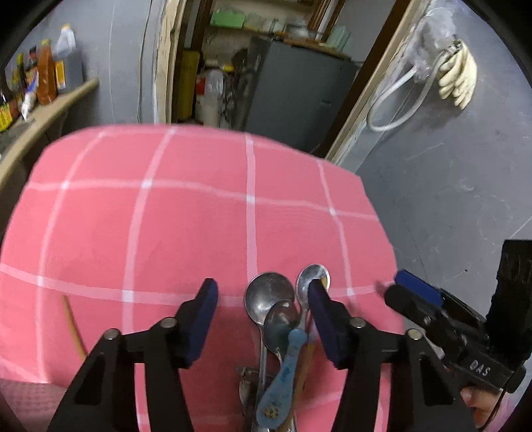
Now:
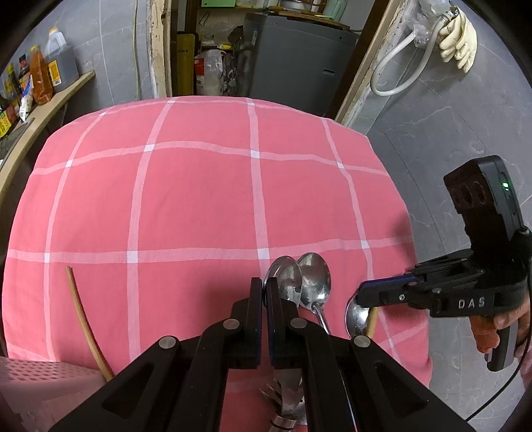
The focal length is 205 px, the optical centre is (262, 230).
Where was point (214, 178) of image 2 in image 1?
[210, 223]
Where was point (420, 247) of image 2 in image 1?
hidden
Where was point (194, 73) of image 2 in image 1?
[194, 92]
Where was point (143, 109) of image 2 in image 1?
[142, 136]
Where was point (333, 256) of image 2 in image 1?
hidden
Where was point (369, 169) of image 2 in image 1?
[360, 214]
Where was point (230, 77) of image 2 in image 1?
[229, 100]
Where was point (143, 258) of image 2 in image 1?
[139, 298]
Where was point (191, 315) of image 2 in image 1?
hidden
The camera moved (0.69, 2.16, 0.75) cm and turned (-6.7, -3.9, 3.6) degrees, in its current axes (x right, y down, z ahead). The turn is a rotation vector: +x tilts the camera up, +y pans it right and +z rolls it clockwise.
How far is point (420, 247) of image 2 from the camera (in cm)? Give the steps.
Same point in image 1: hidden, so can't triangulate
Depth by eye: about 52.3 cm
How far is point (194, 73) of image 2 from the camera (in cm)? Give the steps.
Same point in image 1: (194, 92)
Lens distortion: too large to triangulate
Depth by eye: about 107.5 cm
